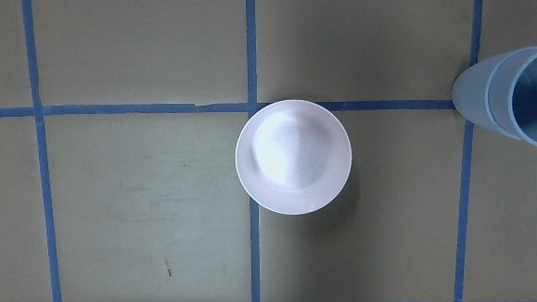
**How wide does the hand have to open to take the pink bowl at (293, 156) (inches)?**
4.7 inches

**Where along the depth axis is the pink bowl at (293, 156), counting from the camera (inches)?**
19.0 inches

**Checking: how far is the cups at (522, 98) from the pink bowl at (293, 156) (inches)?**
9.5 inches

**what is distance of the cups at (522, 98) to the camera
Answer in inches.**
17.0 inches

